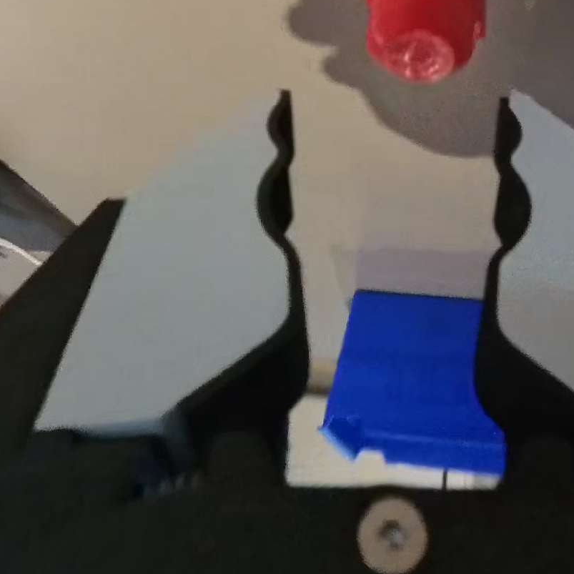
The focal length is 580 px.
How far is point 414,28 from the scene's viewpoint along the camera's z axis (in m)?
0.115

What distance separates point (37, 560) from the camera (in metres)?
0.060

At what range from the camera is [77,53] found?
24.6 centimetres

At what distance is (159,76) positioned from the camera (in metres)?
0.251

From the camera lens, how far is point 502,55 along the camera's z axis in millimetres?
192

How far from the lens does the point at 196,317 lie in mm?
80

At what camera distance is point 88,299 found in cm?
8.4

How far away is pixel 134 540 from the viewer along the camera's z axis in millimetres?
59
